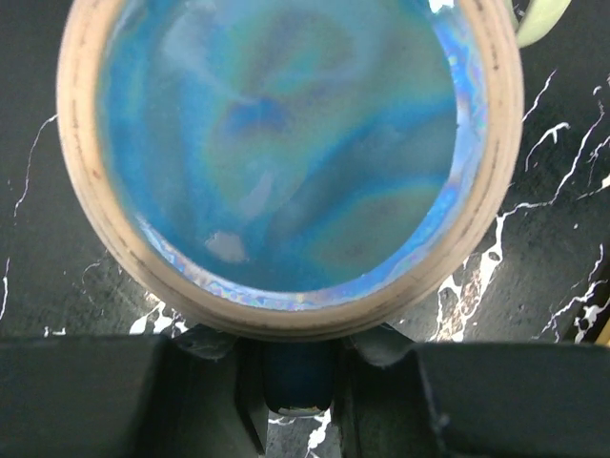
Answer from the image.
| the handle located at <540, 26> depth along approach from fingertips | 6 centimetres. |
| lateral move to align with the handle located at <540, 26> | Right by 8 centimetres. |
